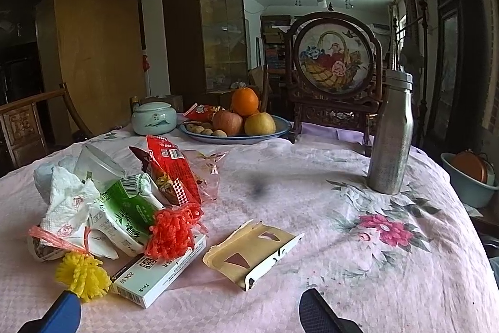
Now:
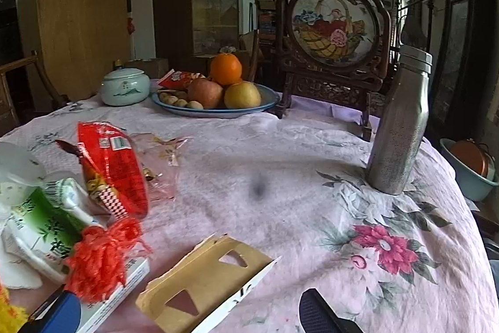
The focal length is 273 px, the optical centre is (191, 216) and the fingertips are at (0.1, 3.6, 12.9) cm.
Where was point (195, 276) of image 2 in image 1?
[242, 245]
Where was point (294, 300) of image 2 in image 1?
[317, 258]
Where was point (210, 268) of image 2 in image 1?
[252, 241]
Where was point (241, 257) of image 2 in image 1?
[274, 235]
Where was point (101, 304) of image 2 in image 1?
[174, 263]
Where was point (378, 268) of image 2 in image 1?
[380, 242]
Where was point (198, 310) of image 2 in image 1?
[249, 265]
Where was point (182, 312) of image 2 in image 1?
[237, 265]
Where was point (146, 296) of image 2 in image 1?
[209, 257]
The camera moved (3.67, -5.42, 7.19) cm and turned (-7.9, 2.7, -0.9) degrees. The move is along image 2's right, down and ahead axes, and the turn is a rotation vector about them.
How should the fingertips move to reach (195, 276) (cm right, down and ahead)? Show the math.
Match in image 1: (242, 245)
Lens distortion: small
With the camera's turn undone = (242, 245) rotated by (7.9, -2.7, 0.9) degrees = (228, 208)
Disparity in y = 208 − 276 = -68 px
Pixels from centre = 208 − 216 = -8 px
Depth = (focal length × move down − pixels from centre × move ahead) ÷ disparity = (273 × (-5.42) − (-8) × 7.19) ÷ (-68) = (-1479.66 − (-57.52)) ÷ (-68) = -1422.14 ÷ (-68) = 20.9 cm
Right of the camera = (x − centre x) × depth ÷ focal length = (195 − 191) × 20.9 ÷ 273 = 0.3 cm
Down from the camera = (y − centre y) × depth ÷ focal length = (276 − 216) × 20.9 ÷ 273 = 4.6 cm
Offset = (right, down, depth) − fingertips = (0.3, 4.6, 20.9) − (0.1, 3.6, 12.9) = (0.2, 1.0, 8.0) cm
If I closed now, would that point be between the fingertips? no
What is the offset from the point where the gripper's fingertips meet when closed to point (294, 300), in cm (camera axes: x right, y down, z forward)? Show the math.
Match in image 1: (317, 258)
Lens distortion: large, but it mostly cancels out here
With the camera's turn undone = (317, 258) rotated by (7.9, -2.7, 0.9) degrees = (300, 221)
Disparity in y = 221 − 300 = -79 px
Pixels from centre = 221 − 216 = 5 px
Depth = (focal length × move down − pixels from centre × move ahead) ÷ disparity = (273 × (-5.42) − 5 × 7.19) ÷ (-79) = (-1479.66 − 35.95) ÷ (-79) = -1515.61 ÷ (-79) = 19.2 cm
Right of the camera ≈ 7.9 cm
Down from the camera ≈ 6.4 cm
Offset = (right, down, depth) − fingertips = (7.9, 6.4, 19.2) − (0.1, 3.6, 12.9) = (7.8, 2.8, 6.3) cm
If I closed now, would that point be between the fingertips? no
